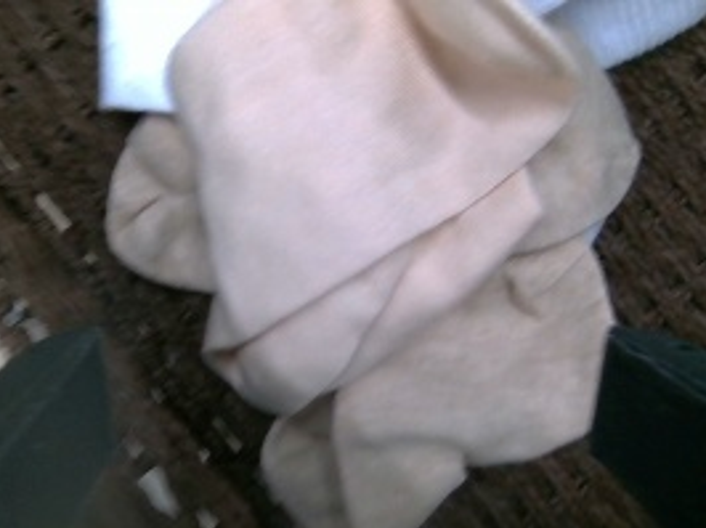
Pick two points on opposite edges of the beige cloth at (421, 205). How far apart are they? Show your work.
True size ≈ 13.9 cm
Endpoints: (205, 349), (607, 82)
Size in pixels = √((607 - 205)² + (349 - 82)²) = 483 px
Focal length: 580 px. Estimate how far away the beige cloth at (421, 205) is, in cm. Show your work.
Depth = focal length × true size / size in pixels = 580 × 13.9 / 483 = 16.7 cm
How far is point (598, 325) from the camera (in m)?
0.166
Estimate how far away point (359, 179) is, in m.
0.159
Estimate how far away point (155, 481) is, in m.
0.147
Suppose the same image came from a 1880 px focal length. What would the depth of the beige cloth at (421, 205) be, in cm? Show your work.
Depth = focal length × true size / size in pixels = 1880 × 13.9 / 483 = 54.1 cm
